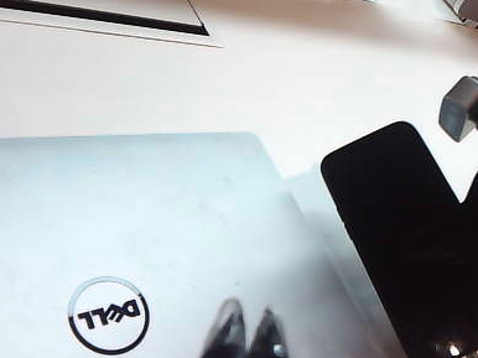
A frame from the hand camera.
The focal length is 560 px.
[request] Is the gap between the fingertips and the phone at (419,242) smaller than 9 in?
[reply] No.
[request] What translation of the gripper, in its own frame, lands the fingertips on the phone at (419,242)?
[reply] 3.3 in right; 7.2 in down; 8.8 in forward.
